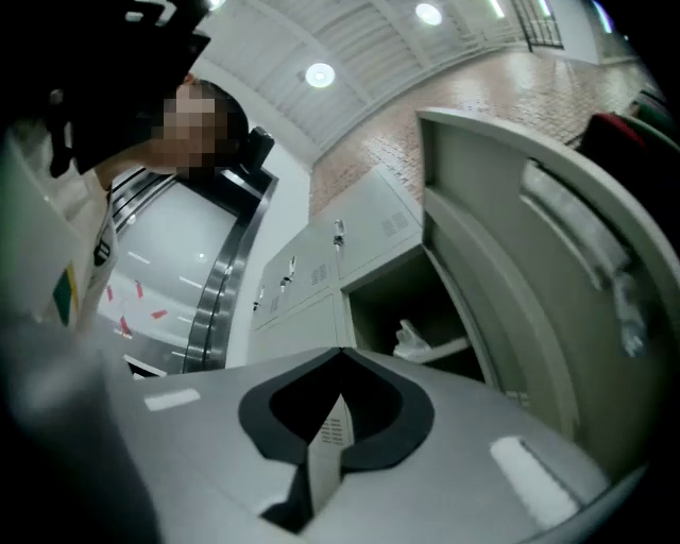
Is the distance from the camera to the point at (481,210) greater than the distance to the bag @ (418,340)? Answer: No.
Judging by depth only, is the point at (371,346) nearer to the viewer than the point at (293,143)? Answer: Yes.
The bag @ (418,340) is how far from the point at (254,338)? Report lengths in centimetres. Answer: The point at (254,338) and the bag @ (418,340) sit about 69.8 centimeters from each other.
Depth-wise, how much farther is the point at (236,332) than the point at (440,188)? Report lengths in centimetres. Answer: From the viewpoint, the point at (236,332) is farther than the point at (440,188) by approximately 49.9 centimeters.
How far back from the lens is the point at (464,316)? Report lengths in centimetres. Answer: Along the camera's viewing axis, the point at (464,316) is 20.9 centimeters out.
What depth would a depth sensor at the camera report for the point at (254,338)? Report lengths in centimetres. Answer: In this image, the depth of the point at (254,338) is roughly 66.7 centimeters.
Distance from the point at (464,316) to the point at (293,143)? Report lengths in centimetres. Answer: As the crow flies, the point at (293,143) to the point at (464,316) is 353.3 centimeters.
